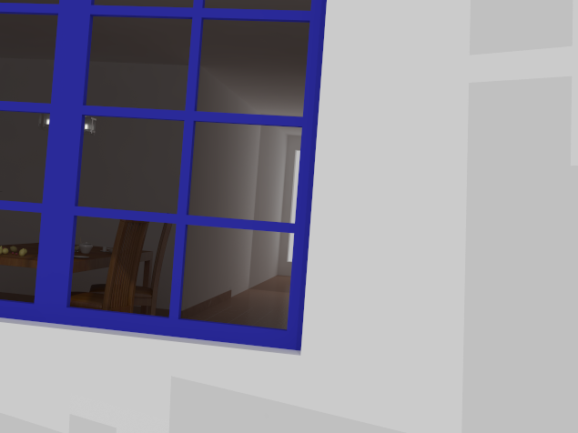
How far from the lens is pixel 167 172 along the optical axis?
786cm

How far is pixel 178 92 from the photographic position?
7.85 metres

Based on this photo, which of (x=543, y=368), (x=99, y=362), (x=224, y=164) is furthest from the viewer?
(x=224, y=164)

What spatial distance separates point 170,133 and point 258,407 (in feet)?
18.6

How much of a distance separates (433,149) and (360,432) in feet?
2.83

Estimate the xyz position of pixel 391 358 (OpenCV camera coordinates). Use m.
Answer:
(0.30, 0.42, 2.42)

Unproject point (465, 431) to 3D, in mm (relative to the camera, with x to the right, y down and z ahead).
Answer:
(506, 619, 2393)

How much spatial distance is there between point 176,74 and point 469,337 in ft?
19.5

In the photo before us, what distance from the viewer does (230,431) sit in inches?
97.7

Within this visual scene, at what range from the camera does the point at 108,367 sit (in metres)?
2.53

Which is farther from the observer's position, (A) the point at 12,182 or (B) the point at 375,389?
(A) the point at 12,182

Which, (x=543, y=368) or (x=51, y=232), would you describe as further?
(x=51, y=232)

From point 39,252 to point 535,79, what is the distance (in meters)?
1.65

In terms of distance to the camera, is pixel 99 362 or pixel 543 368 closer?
pixel 543 368

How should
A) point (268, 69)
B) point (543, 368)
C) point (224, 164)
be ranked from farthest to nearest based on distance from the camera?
point (224, 164) → point (268, 69) → point (543, 368)

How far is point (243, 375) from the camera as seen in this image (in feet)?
8.12

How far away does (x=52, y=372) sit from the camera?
2555 mm

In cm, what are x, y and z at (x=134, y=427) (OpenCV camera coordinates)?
(-48, 66, 252)

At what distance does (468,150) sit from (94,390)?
4.49 ft

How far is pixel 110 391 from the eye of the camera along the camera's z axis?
8.30 ft

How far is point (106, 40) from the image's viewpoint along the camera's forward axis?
6.84m

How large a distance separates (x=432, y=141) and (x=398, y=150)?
0.10 meters

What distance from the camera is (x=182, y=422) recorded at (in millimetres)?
2501
